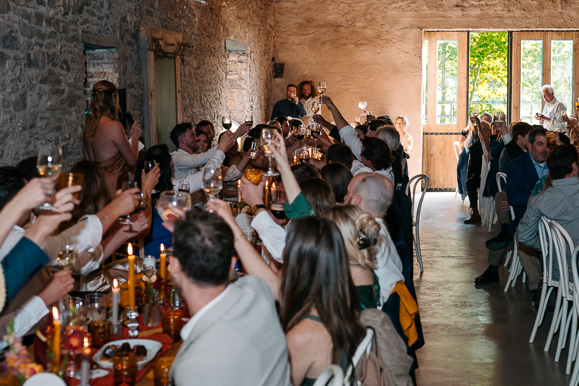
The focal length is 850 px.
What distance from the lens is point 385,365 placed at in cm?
297

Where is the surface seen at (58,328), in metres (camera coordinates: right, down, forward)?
(-0.69, 0.40, 2.55)

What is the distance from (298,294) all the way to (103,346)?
0.82 meters

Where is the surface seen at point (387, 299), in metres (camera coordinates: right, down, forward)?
(0.41, 0.45, 3.52)

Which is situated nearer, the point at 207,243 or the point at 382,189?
the point at 207,243

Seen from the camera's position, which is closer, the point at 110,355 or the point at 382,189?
the point at 110,355

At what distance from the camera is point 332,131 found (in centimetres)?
891

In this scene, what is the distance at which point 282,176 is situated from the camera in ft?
12.6

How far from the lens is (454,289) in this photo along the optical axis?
7.44 metres

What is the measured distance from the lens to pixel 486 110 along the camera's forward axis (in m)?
15.1

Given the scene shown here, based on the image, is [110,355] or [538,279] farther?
[538,279]

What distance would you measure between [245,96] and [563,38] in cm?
608

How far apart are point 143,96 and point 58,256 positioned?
20.2ft

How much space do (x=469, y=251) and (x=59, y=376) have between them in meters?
7.37

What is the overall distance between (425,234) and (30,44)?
19.1ft

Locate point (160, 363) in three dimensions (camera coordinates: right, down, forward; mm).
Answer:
(-406, 540, 2702)

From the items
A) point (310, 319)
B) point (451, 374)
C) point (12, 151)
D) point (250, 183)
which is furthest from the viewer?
point (12, 151)

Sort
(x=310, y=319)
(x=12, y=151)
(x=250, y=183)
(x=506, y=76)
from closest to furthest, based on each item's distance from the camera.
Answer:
1. (x=310, y=319)
2. (x=250, y=183)
3. (x=12, y=151)
4. (x=506, y=76)

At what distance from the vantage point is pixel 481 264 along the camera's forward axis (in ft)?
28.1

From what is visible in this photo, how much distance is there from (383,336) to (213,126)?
931cm

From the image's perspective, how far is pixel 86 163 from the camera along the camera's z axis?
4322mm

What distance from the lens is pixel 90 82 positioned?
8297 mm

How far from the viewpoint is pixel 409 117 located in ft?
50.3
